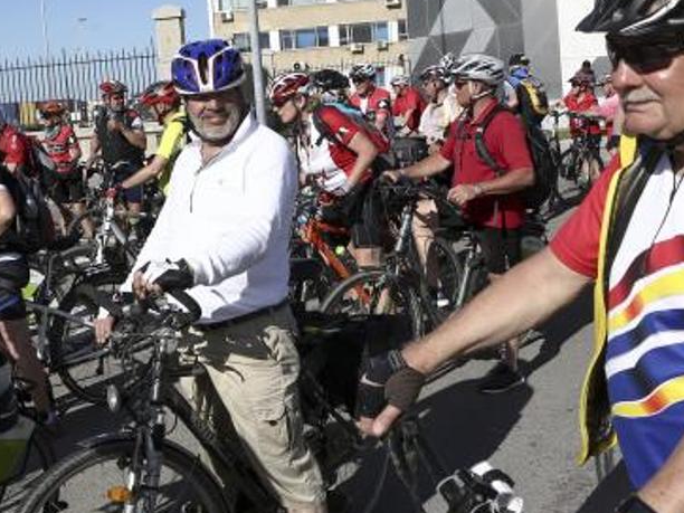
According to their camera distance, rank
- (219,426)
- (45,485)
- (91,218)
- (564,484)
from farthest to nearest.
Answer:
(91,218) → (564,484) → (219,426) → (45,485)

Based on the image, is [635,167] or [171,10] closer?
[635,167]

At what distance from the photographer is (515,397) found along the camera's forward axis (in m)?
6.16

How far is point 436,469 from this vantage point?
239 cm

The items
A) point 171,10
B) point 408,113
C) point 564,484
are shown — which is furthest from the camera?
point 171,10

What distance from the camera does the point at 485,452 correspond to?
5.34 metres

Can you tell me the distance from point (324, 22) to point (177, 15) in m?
40.7

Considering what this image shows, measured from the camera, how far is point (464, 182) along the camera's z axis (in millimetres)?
6476

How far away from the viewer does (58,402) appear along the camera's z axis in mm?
6845

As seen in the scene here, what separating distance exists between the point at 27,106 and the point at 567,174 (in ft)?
40.9

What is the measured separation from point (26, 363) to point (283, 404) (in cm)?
318

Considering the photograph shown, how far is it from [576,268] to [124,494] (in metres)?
1.88

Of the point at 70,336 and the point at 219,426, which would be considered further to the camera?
the point at 70,336

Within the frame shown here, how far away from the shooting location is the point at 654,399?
190 cm

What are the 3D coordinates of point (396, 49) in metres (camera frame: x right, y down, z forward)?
(3.58, -13.69, 62.36)

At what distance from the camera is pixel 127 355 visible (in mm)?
3482

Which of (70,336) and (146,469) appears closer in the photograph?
(146,469)

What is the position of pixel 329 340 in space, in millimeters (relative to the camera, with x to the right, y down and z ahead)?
(-57, 349, 4068)

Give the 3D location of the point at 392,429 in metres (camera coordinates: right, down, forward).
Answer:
(0.12, 0.42, 2.38)

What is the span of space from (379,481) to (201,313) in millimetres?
1472

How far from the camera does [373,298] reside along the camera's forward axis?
20.8ft

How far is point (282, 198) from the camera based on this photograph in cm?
361

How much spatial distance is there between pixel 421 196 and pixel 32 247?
2.89 m
